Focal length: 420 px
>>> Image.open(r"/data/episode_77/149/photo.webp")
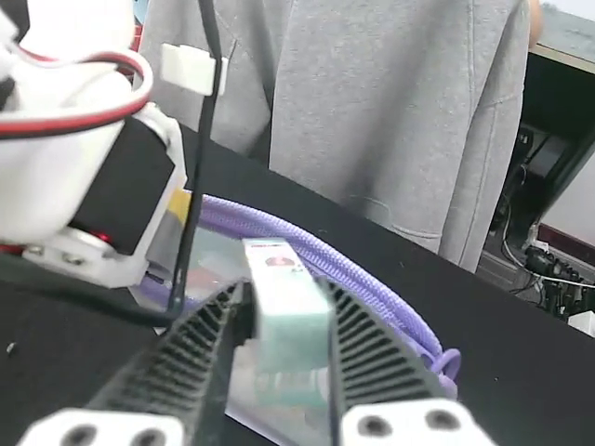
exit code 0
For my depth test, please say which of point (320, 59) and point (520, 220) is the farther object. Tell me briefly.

My answer is point (520, 220).

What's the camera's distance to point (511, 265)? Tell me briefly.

About 136.8 cm from the camera.

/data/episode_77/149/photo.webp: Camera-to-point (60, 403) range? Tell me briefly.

Point (60, 403) sits about 28.0 cm away.

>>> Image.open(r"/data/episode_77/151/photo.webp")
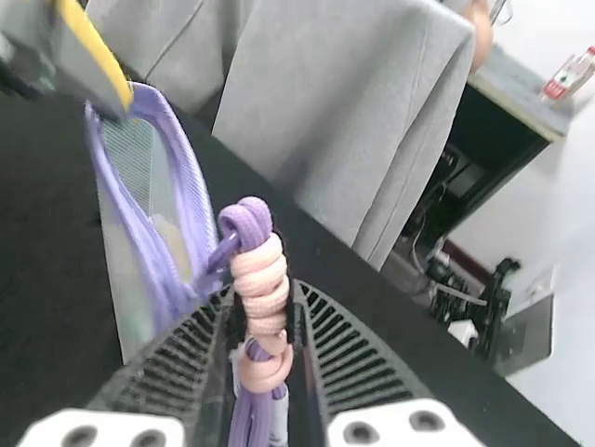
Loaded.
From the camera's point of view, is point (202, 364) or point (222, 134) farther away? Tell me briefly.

Point (222, 134), I'd say.

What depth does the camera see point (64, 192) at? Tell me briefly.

Maybe 37.4 cm.

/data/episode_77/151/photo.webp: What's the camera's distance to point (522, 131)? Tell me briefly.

The camera is 130.9 cm from point (522, 131).

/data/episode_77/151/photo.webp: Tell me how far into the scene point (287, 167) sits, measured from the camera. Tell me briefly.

Somewhere near 61.6 cm.

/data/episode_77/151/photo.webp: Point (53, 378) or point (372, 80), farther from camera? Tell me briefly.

The more distant is point (372, 80).

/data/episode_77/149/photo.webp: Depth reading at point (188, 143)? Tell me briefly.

The camera is 48.9 cm from point (188, 143).

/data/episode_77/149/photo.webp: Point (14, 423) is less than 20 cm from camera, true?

No

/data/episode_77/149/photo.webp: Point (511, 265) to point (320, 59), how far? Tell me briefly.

114.8 cm

